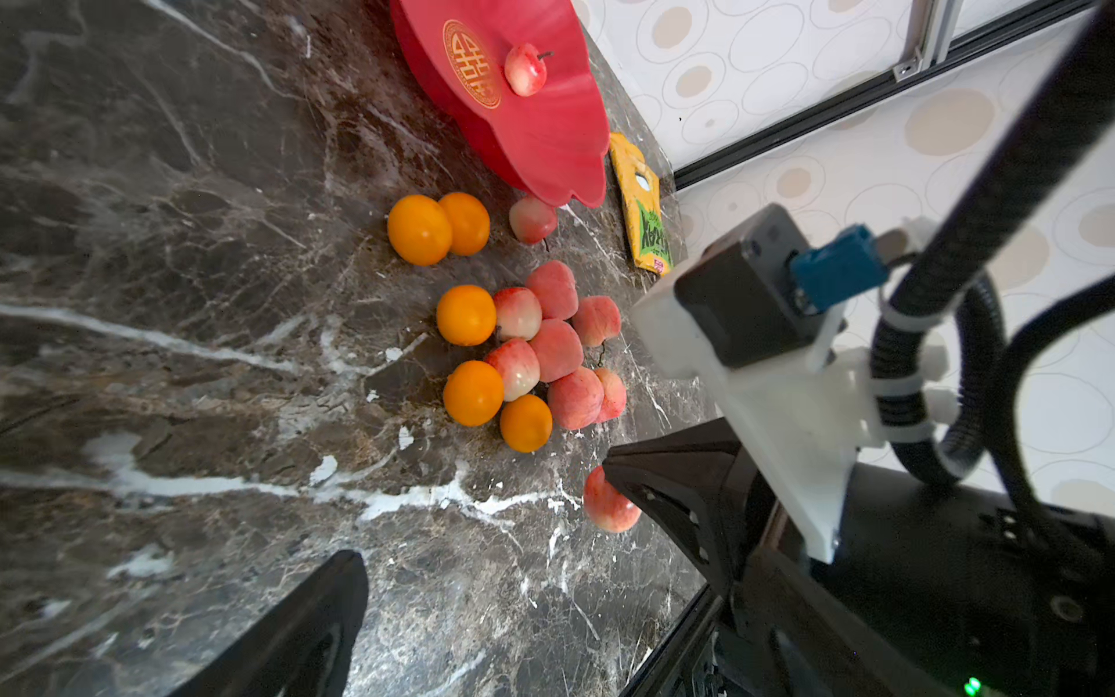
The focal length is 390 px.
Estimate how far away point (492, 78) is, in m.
0.32
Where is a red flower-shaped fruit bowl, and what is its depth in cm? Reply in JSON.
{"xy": [540, 139], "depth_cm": 34.9}
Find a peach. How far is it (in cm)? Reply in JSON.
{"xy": [575, 398], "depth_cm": 27.0}
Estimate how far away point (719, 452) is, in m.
0.16
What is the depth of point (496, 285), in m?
0.28
